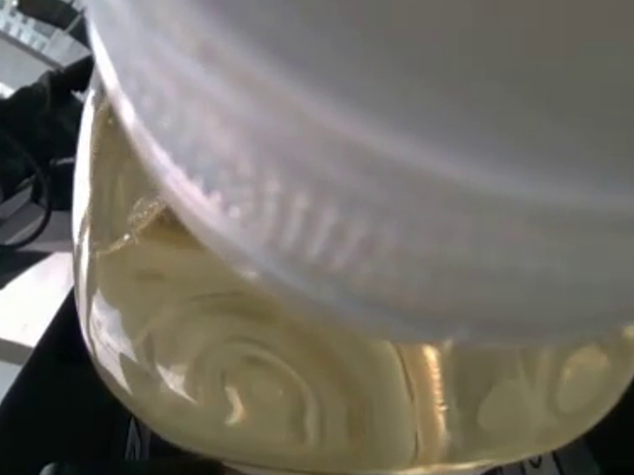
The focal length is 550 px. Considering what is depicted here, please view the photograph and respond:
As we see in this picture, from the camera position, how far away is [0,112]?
431 mm

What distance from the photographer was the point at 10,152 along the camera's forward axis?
43.6 centimetres

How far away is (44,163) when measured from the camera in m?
0.45

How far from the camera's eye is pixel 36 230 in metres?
0.46

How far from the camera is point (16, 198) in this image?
0.45m

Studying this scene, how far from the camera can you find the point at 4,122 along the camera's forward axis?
431 millimetres

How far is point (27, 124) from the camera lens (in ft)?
1.43
